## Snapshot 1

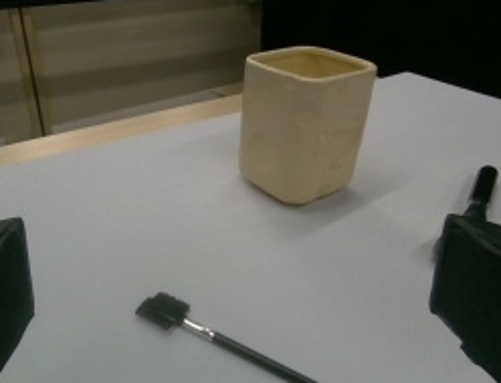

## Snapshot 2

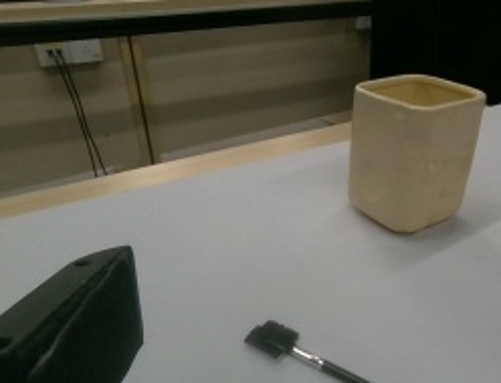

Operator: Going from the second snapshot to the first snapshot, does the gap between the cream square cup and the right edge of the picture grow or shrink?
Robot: grow
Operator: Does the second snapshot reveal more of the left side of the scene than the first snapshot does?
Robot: yes
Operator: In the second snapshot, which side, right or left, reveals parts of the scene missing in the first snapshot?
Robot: left
